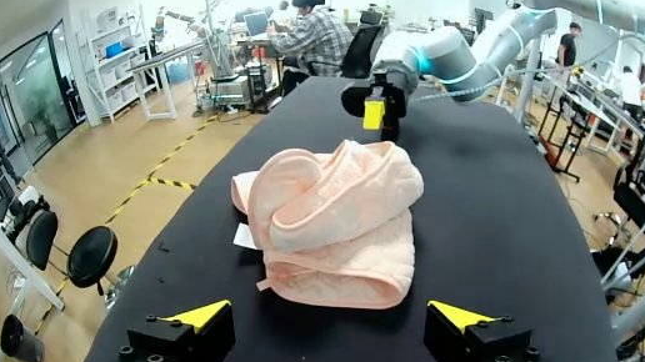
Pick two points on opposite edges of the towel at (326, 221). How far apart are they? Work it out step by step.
Real span ~ 17.5 cm
Edges: (248, 217), (412, 227)
Apparent span = sqrt((412 - 248)**2 + (227 - 217)**2) = 164 px
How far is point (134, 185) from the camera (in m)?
1.68
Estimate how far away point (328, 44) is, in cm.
167.5
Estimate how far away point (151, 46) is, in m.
2.97
